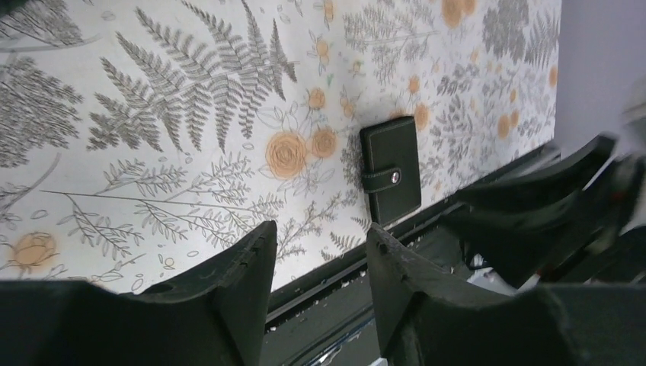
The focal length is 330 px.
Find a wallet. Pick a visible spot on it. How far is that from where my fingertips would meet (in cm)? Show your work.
Where the fingertips would meet: at (319, 228), depth ≈ 14.9 cm
Wallet: at (388, 139), depth ≈ 32.5 cm
Forward = object depth - fingertip depth = 32.5 - 14.9 = 17.6 cm
Right of the fingertips ≈ 6.6 cm
Down from the fingertips ≈ -6.6 cm
Total distance = √(forward² + right² + down²) = √(17.6² + 6.6² + (-6.6)²) = 19.9 cm
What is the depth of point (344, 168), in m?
0.32
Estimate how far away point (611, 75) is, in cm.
59.9
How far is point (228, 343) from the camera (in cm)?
7.6
